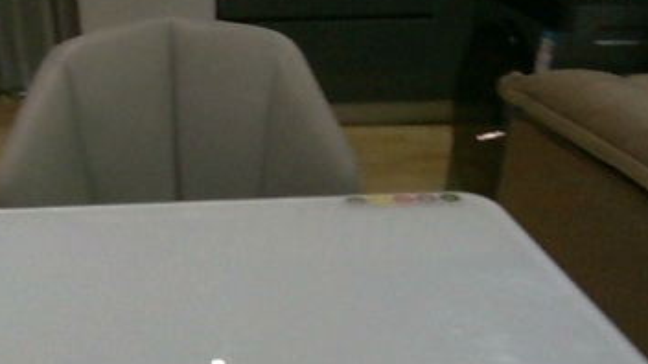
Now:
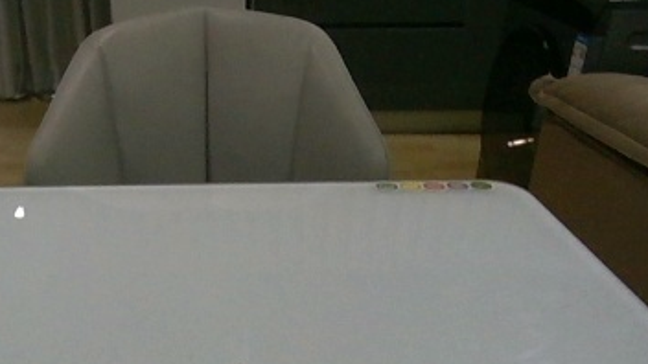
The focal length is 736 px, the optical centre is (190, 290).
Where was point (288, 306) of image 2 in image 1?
[257, 334]
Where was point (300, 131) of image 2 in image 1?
[269, 143]
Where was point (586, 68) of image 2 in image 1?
[553, 64]
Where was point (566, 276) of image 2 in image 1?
[532, 295]
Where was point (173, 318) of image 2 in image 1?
[143, 351]
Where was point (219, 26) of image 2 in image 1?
[186, 38]
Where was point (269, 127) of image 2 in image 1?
[238, 139]
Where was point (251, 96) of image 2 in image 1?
[219, 108]
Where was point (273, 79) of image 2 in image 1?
[240, 91]
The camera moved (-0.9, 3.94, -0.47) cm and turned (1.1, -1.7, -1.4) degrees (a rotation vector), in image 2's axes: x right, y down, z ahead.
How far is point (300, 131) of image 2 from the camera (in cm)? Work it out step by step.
Match in image 1: (269, 143)
Lens distortion: small
Without the rotation = (269, 143) rotated by (-1.1, 1.7, 1.4) degrees = (294, 159)
Parallax in y = 159 − 131 = 28 px
Pixels from centre = 159 − 290 = -131 px
Depth = (focal length × move down − pixels from centre × move ahead) ÷ parallax = (736 × 3.94 − (-131) × (-0.47)) ÷ 28 = (2899.84 − 61.57) ÷ 28 = 2838.27 ÷ 28 = 101.4 cm
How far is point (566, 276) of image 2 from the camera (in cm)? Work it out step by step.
Match in image 1: (532, 295)
Lens distortion: small
Without the rotation = (532, 295) rotated by (-1.1, 1.7, 1.4) degrees = (559, 318)
Parallax in y = 318 − 276 = 42 px
Pixels from centre = 318 − 290 = 28 px
Depth = (focal length × move down − pixels from centre × move ahead) ÷ parallax = (736 × 3.94 − 28 × (-0.47)) ÷ 42 = (2899.84 − (-13.16)) ÷ 42 = 2913 ÷ 42 = 69.4 cm
